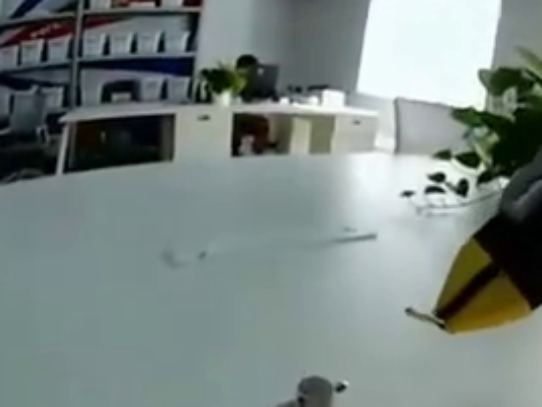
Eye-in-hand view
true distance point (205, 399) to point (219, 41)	5418mm
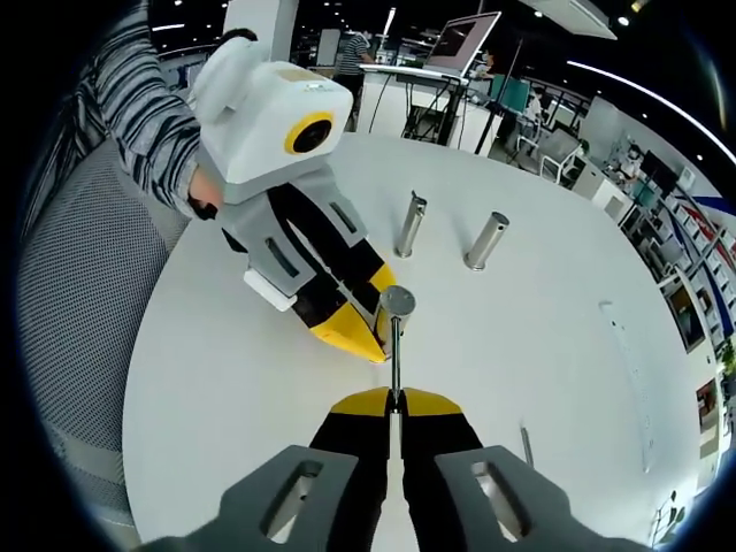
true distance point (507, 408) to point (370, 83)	2068mm
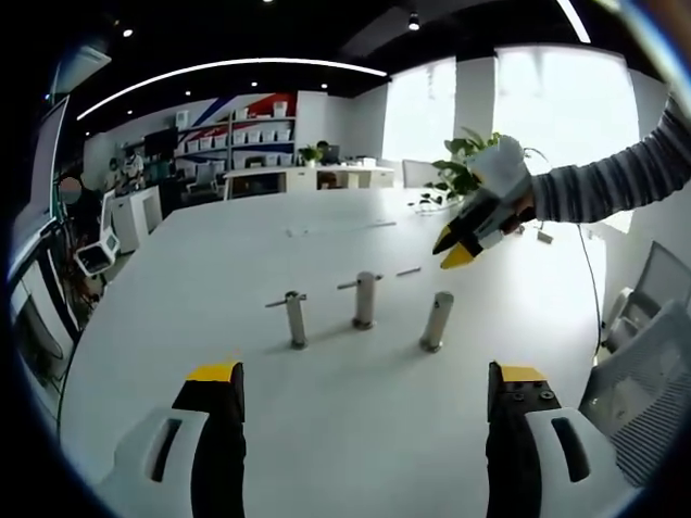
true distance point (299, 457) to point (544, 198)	372mm
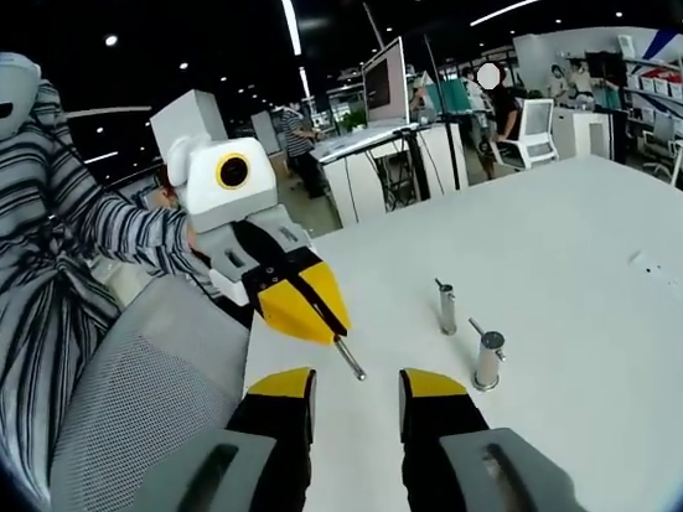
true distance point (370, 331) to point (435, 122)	2059mm
